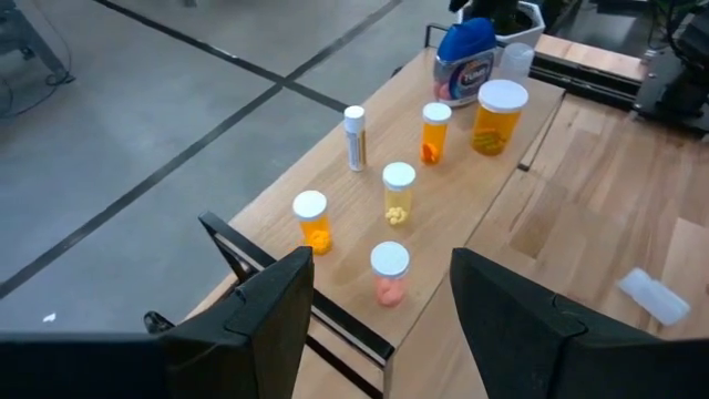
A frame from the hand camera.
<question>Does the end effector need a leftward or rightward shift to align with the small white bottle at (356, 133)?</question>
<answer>I'm going with left.</answer>
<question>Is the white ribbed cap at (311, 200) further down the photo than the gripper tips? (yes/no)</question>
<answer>No.</answer>
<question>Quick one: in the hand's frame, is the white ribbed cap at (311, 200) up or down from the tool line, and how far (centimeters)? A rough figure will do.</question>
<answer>Go 4 centimeters down.</answer>
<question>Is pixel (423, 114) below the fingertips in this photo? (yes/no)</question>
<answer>No.</answer>
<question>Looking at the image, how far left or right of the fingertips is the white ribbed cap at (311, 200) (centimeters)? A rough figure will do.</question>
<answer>5 centimeters left, approximately.</answer>
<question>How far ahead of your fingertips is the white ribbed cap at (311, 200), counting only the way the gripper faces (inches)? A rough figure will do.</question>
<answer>I'd say 7 inches.</answer>
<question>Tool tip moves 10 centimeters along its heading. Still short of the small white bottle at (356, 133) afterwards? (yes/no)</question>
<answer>yes</answer>
